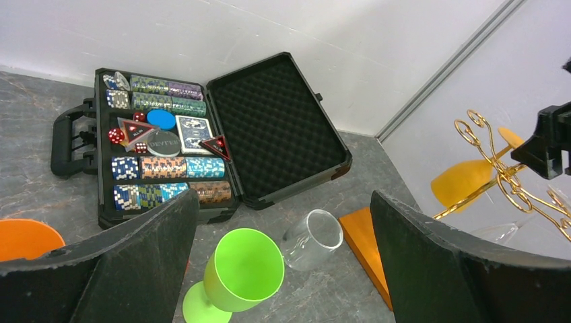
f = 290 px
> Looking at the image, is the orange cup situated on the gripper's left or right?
Left.
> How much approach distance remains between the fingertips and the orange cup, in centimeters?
Approx. 3 centimetres.
